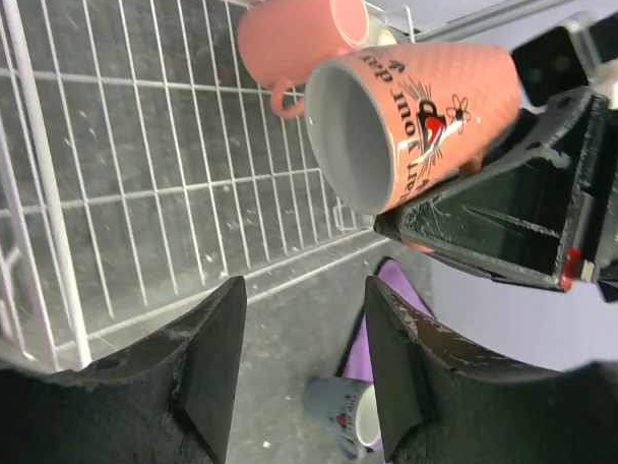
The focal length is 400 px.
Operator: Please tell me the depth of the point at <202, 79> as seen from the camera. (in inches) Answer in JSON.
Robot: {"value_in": 15.6}
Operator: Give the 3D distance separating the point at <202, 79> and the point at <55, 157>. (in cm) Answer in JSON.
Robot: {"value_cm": 16.3}
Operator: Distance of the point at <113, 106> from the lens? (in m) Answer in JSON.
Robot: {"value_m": 0.330}
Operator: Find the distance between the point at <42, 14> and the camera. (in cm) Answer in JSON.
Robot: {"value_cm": 29.2}
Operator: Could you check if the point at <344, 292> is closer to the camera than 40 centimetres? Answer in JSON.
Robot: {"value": false}
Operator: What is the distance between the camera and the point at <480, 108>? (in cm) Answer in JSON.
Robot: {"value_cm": 16.3}
